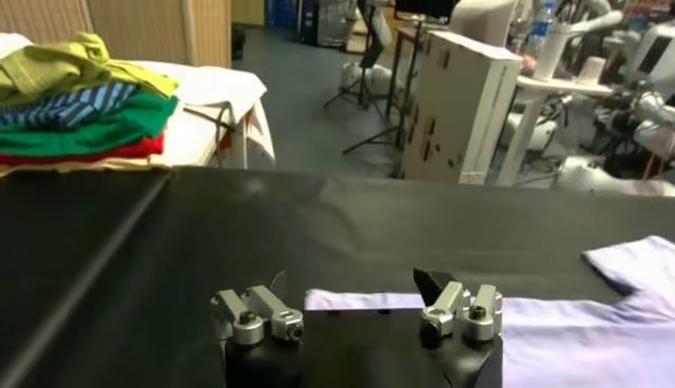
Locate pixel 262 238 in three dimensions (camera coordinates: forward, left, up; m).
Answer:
(0.387, 0.085, -0.049)

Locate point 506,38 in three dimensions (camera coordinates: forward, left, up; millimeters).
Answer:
(2090, -1028, 949)

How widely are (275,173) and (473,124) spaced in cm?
93.8

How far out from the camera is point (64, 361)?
25.3cm

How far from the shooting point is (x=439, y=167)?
1500 millimetres

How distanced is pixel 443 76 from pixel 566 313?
4.232ft

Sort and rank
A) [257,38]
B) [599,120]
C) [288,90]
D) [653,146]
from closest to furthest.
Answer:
[653,146], [599,120], [288,90], [257,38]

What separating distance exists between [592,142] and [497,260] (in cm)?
323.8

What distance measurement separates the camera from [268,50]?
4976 millimetres

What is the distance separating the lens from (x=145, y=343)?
0.27 meters

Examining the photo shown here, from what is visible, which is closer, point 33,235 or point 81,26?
point 33,235

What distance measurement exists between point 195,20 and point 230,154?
1.11 meters

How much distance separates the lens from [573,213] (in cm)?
49.7

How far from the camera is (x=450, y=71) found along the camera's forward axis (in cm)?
138.5

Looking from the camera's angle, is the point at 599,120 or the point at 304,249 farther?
the point at 599,120

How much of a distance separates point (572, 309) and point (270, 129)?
2.50 m

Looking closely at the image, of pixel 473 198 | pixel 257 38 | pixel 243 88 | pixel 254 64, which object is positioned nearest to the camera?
pixel 473 198

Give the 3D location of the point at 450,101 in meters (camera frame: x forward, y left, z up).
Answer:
(1.389, -0.455, 0.373)

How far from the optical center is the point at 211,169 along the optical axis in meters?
0.50

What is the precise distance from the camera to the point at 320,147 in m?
2.45

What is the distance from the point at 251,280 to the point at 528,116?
4.705 feet

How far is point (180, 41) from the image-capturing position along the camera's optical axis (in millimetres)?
1722

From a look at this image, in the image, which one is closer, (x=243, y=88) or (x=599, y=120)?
(x=243, y=88)
